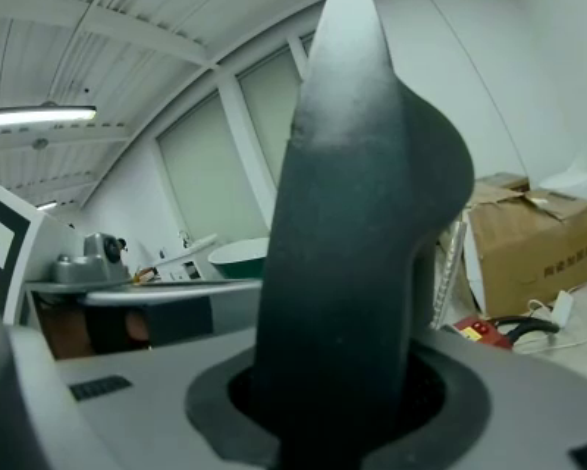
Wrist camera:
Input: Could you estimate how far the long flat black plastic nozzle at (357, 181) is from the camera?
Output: 5 cm
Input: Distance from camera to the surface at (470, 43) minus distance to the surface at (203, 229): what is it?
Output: -218 cm
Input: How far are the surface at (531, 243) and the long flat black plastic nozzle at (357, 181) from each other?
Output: 118 cm
